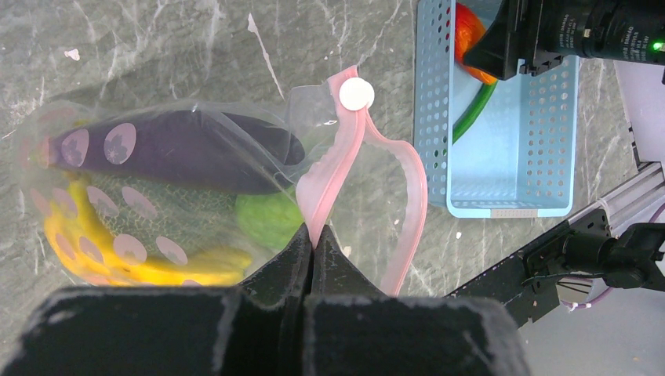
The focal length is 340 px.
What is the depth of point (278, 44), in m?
0.391
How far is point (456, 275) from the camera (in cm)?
49.0
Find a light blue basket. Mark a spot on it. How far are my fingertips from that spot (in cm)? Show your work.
Where the fingertips would meet: pixel (317, 230), depth: about 14.9 cm
Light blue basket: pixel (499, 176), depth: about 51.0 cm
Forward = object depth - fingertip depth = 51.0 - 14.9 = 36.1 cm
Right of the fingertips: about 26.1 cm
Down from the fingertips: about -3.8 cm
Straight-line distance = sqrt(forward^2 + right^2 + down^2) = sqrt(36.1^2 + 26.1^2 + (-3.8)^2) = 44.7 cm
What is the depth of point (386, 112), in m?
0.442
